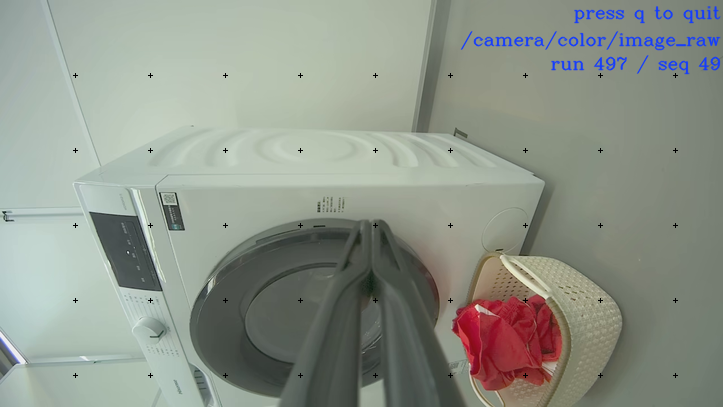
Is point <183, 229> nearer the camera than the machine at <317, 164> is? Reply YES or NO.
YES
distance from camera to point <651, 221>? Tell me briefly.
Depth: 0.358 m.
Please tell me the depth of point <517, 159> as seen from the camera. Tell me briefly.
About 0.631 m from the camera.
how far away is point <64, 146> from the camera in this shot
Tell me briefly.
Close to 0.911 m.
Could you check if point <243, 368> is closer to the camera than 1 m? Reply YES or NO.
YES
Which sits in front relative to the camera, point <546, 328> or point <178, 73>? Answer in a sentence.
I'd say point <546, 328>.
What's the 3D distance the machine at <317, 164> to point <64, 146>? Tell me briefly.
~1.043 m
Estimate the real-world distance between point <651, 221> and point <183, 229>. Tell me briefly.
Roughly 0.693 m in a straight line.
